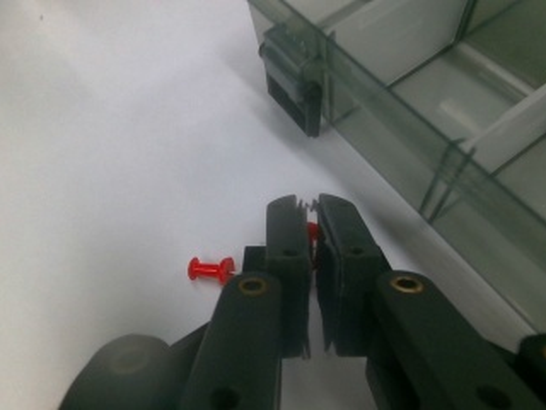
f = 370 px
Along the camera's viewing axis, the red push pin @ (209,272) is 4.5 inches out.
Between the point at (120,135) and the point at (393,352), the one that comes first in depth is the point at (393,352).
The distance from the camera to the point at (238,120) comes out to 5.7 inches.
